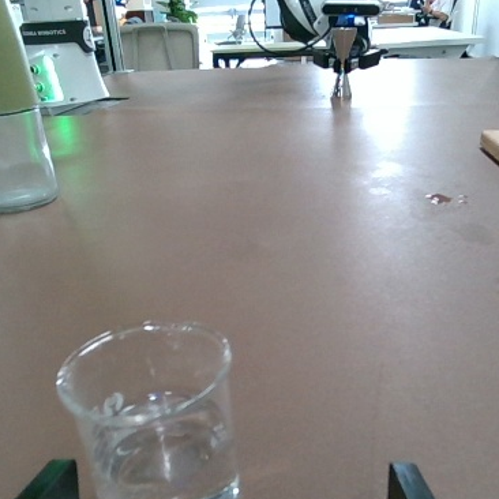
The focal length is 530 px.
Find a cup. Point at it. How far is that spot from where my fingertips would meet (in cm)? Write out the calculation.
Where the fingertips would meet: at (238, 474), depth ≈ 16.4 cm
Cup: at (143, 389), depth ≈ 18.2 cm
Forward = object depth - fingertip depth = 18.2 - 16.4 = 1.8 cm
Right of the fingertips ≈ -3.4 cm
Down from the fingertips ≈ -2.3 cm
Straight-line distance = √(forward² + right² + down²) = √(1.8² + (-3.4)² + (-2.3)²) = 4.5 cm
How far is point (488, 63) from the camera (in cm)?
140.2
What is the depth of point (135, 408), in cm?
17.3
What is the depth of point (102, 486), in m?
0.155
